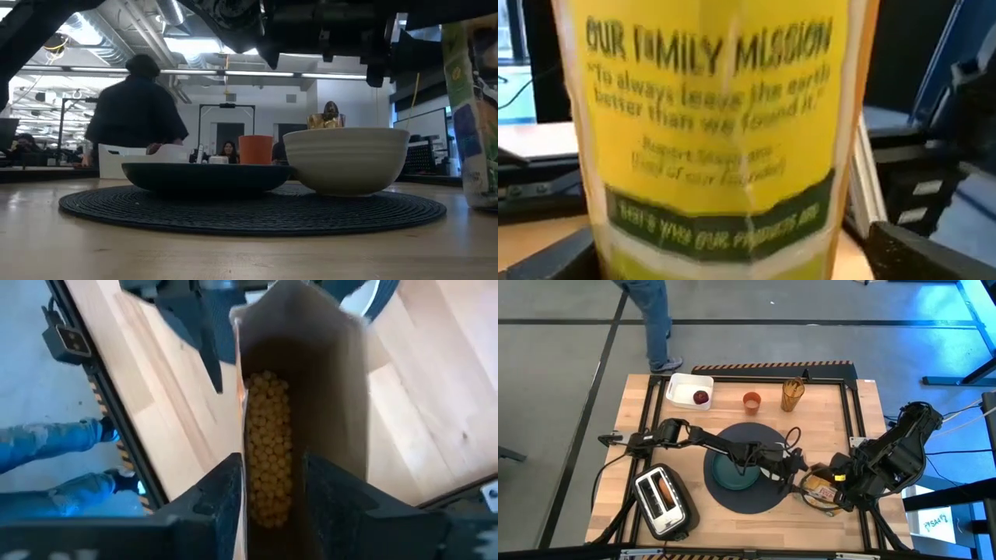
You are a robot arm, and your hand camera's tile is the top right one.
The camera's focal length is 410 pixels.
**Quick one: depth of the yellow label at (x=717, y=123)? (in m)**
It's about 0.063 m away.

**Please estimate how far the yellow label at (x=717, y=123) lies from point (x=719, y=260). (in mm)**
approx 27 mm

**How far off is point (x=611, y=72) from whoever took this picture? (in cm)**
Depth: 6.3 cm.

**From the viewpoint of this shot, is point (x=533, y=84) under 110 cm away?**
yep

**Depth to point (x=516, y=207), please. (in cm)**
Looks like 30.7 cm.

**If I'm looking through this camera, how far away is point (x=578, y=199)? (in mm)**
That's 332 mm.

